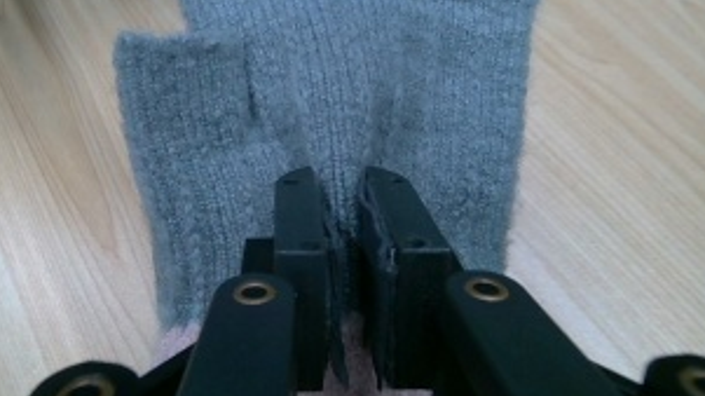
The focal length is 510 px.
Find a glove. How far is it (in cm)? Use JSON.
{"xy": [338, 43], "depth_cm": 11.0}
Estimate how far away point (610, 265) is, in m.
0.198
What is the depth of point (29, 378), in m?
0.181
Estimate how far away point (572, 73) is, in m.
0.236
